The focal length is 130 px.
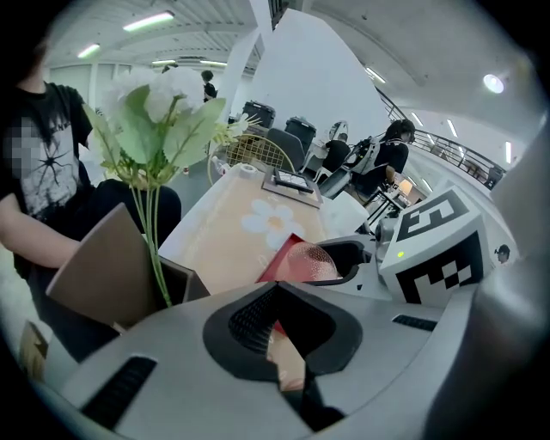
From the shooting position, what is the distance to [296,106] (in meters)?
2.17

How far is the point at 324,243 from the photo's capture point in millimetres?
192

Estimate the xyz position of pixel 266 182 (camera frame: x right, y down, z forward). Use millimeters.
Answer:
(-31, -126, 437)

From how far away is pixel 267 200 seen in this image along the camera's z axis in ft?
1.34

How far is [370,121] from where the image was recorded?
2327 mm

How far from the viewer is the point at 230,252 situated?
0.24 meters

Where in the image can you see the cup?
(310,261)

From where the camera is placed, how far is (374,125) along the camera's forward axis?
237.6 cm

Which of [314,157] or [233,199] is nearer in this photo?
[233,199]

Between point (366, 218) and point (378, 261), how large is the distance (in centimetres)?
35.8

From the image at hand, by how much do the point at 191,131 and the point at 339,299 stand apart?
0.16m

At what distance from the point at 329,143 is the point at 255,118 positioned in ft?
5.09

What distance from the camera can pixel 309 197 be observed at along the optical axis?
1.543 feet

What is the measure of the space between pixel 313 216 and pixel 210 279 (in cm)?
36.5

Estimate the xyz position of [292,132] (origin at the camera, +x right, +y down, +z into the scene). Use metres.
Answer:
(0.313, -1.611, 2.147)

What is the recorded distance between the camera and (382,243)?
103 millimetres

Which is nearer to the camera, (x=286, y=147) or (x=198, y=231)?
(x=198, y=231)

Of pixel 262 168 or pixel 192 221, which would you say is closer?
pixel 192 221
